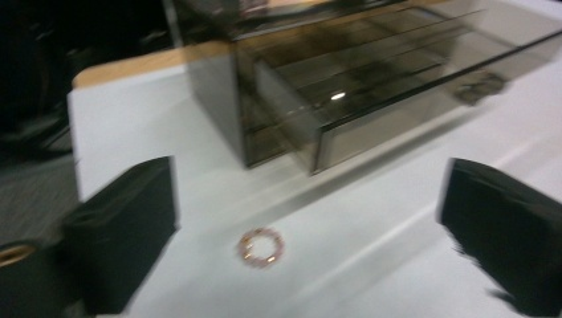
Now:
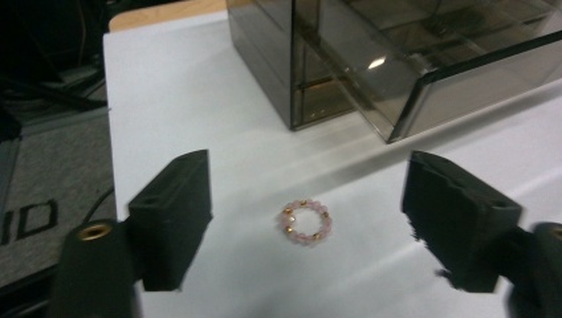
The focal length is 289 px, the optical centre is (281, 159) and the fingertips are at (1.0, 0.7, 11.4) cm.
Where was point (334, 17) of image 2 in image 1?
[266, 77]
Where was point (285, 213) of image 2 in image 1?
[242, 242]
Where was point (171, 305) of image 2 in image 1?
out of view
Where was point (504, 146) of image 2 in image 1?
[425, 167]
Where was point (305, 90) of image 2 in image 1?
[254, 134]
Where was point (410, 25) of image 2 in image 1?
[334, 76]
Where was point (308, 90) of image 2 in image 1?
[257, 134]
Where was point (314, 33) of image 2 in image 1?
[255, 89]
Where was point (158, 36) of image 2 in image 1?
[123, 90]
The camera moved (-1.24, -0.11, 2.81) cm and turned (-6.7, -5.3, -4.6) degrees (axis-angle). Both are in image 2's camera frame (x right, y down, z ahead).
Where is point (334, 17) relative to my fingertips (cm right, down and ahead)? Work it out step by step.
In image 1: (266, 77)
Lens distortion: small
Without the rotation = (266, 77) rotated by (6.7, 5.3, 4.6) degrees = (301, 39)
Shift in x = 301 - 334 = -33 px
Pixels from centre = 301 - 281 = 20 px
Depth = (focal length * move right - pixels from centre * move ahead) / shift = (289 * (-1.24) - 20 * 2.81) / (-33) = (-358.36 - 56.2) / (-33) = -414.56 / (-33) = 12.6 cm
Right of the camera = (x - centre x) * depth / focal length = (334 - 281) * 12.6 / 289 = 2.3 cm
Down from the camera = (y - centre y) * depth / focal length = (17 - 159) * 12.6 / 289 = -6.2 cm
Offset = (right, down, depth) - fingertips = (2.3, -6.2, 12.6) - (1.0, 0.7, 11.4) = (1.3, -6.9, 1.2) cm
Between the fingers? no
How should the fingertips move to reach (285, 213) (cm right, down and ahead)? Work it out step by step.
In image 1: (242, 242)
Lens distortion: small
Without the rotation = (242, 242) rotated by (6.7, 5.3, 4.6) degrees = (265, 204)
Shift in x = 265 - 285 = -20 px
Pixels from centre = 265 - 281 = -16 px
Depth = (focal length * move right - pixels from centre * move ahead) / shift = (289 * (-1.24) - (-16) * 2.81) / (-20) = (-358.36 - (-44.96)) / (-20) = -313.4 / (-20) = 15.7 cm
Right of the camera = (x - centre x) * depth / focal length = (285 - 281) * 15.7 / 289 = 0.2 cm
Down from the camera = (y - centre y) * depth / focal length = (213 - 159) * 15.7 / 289 = 2.9 cm
Offset = (right, down, depth) - fingertips = (0.2, 2.9, 15.7) - (1.0, 0.7, 11.4) = (-0.8, 2.2, 4.3) cm
Between the fingers? no
